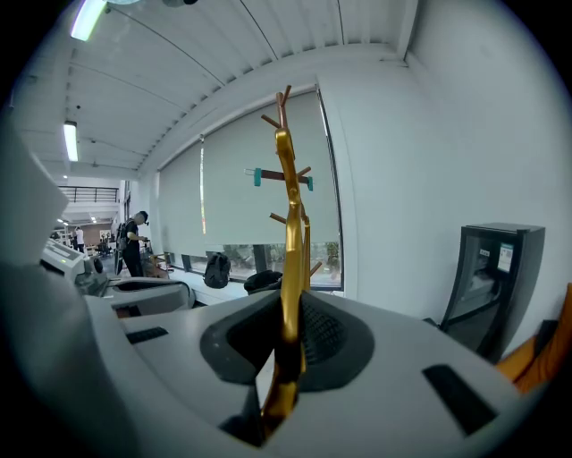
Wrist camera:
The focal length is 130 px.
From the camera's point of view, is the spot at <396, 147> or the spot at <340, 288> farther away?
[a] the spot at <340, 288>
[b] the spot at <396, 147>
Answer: a
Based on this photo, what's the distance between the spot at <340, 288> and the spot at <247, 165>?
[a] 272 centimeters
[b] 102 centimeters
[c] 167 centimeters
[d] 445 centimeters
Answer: c
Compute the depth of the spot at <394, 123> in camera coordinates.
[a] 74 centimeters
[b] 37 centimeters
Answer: a
